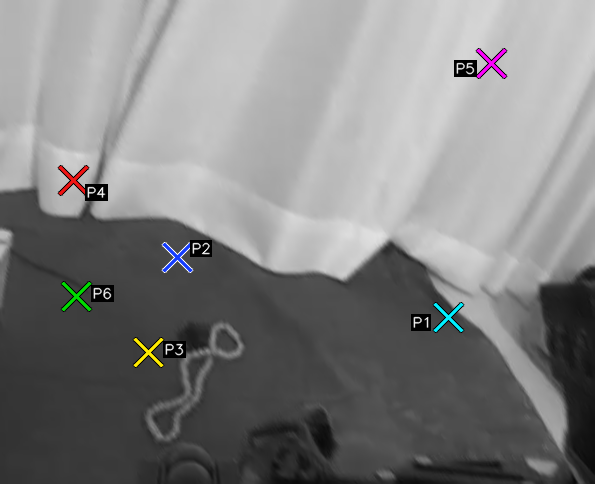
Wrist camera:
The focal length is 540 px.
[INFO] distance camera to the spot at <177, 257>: 65 centimeters.
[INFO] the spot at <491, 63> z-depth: 82 centimeters.
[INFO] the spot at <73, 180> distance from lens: 62 centimeters.
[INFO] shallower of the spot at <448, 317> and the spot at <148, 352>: The spot at <148, 352>.
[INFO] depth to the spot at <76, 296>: 51 centimeters.
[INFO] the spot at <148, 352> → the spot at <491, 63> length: 70 centimeters.
